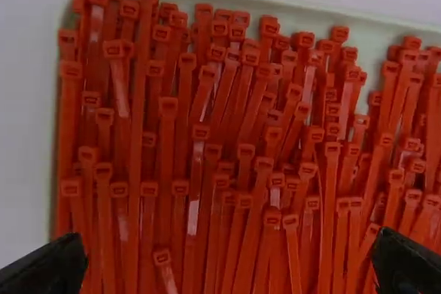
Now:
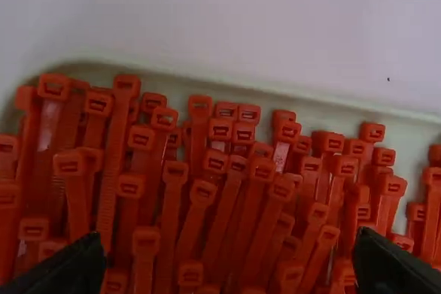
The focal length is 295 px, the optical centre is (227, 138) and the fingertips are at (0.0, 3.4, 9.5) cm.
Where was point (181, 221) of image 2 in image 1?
[193, 95]
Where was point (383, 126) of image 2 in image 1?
[347, 28]
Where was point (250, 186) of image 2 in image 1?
[242, 70]
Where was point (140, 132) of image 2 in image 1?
[160, 28]
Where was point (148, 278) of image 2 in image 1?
[171, 134]
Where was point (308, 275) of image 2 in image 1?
[287, 139]
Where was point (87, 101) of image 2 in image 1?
[122, 7]
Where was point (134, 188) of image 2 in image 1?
[158, 69]
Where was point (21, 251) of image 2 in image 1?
[82, 112]
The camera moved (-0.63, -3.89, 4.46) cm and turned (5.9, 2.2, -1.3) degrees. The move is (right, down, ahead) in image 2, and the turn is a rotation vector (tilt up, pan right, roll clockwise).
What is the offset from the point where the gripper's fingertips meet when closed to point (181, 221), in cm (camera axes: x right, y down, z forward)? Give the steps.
Match in image 1: (193, 95)
Lens distortion: small
Without the rotation = (193, 95) rotated by (-5.9, -2.2, 1.3) degrees = (182, 125)
Shift in y = 125 - 221 = -96 px
Pixels from centre = 125 - 138 = -13 px
Depth = (focal length × move down - pixels from centre × move ahead) / shift = (295 × (-3.89) - (-13) × 4.46) / (-96) = (-1147.55 - (-57.98)) / (-96) = -1089.57 / (-96) = 11.3 cm
Right of the camera = (x - centre x) × depth / focal length = (181 - 227) × 11.3 / 295 = -1.8 cm
Down from the camera = (y - centre y) × depth / focal length = (221 - 138) × 11.3 / 295 = 3.2 cm
From the fingertips = (right, down, depth) - fingertips = (-1.8, 3.2, 11.3) - (0.0, 3.4, 9.5) = (-1.8, -0.2, 1.8) cm
Would closing now pinch that exact spot? no
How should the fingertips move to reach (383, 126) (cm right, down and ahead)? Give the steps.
Match in image 1: (347, 28)
Lens distortion: small
Without the rotation = (347, 28) rotated by (-5.9, -2.2, 1.3) degrees = (332, 65)
Shift in y = 65 - 126 = -61 px
Pixels from centre = 65 - 138 = -73 px
Depth = (focal length × move down - pixels from centre × move ahead) / shift = (295 × (-3.89) - (-73) × 4.46) / (-61) = (-1147.55 - (-325.58)) / (-61) = -821.97 / (-61) = 13.5 cm
Right of the camera = (x - centre x) × depth / focal length = (383 - 227) × 13.5 / 295 = 7.1 cm
Down from the camera = (y - centre y) × depth / focal length = (126 - 138) × 13.5 / 295 = -0.5 cm
From the fingertips = (right, down, depth) - fingertips = (7.1, -0.5, 13.5) - (0.0, 3.4, 9.5) = (7.1, -3.9, 4.0) cm
Would closing now pinch that exact spot? no
